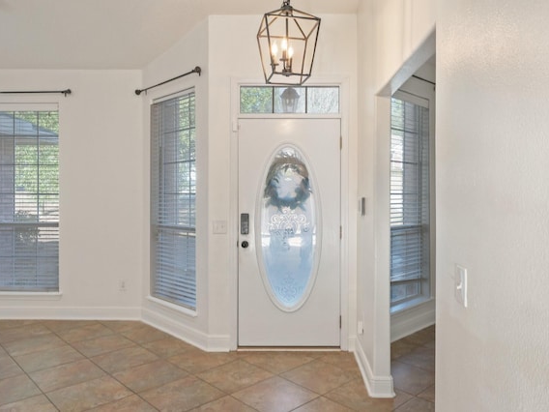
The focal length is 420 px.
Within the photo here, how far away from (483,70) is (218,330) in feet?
9.64

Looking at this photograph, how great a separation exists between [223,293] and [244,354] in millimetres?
513

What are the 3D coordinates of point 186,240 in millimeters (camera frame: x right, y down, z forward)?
(-825, 321, 3958)

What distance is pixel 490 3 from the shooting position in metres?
1.11

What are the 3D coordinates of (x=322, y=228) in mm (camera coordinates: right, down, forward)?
(398, 189, 3480)

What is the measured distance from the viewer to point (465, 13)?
1281 mm

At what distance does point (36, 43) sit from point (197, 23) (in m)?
1.53

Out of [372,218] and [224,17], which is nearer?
[372,218]

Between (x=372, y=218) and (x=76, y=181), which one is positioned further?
(x=76, y=181)

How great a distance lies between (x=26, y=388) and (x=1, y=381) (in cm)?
26

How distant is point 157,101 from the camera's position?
4.22 m

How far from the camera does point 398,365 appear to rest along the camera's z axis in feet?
10.6

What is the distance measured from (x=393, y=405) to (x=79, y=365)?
2.30 meters

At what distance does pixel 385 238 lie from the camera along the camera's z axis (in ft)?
8.93

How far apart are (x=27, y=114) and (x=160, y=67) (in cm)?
161

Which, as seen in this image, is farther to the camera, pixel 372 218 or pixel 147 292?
pixel 147 292

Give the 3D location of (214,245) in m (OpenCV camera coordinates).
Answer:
(-0.50, 0.33, 3.52)

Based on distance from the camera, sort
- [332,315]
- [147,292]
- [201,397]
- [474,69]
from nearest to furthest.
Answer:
1. [474,69]
2. [201,397]
3. [332,315]
4. [147,292]

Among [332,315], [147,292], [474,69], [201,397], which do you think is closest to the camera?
[474,69]

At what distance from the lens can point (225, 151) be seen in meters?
3.50

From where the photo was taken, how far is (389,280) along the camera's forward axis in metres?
2.72

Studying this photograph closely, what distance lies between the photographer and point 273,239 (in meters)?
3.50

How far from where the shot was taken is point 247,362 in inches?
128
